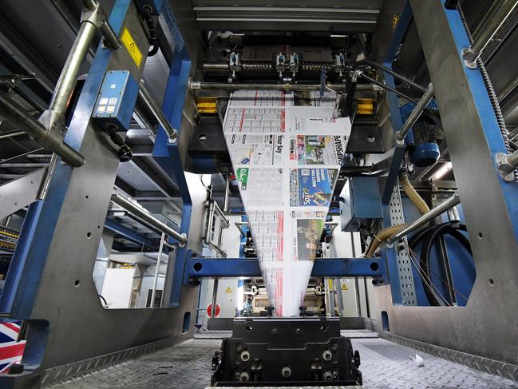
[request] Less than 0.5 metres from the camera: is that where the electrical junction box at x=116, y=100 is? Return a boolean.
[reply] False
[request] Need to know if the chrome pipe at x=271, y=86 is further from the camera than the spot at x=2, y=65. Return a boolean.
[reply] False
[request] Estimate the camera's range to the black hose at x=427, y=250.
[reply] Roughly 1.96 metres
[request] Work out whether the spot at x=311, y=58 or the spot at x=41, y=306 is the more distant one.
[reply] The spot at x=311, y=58
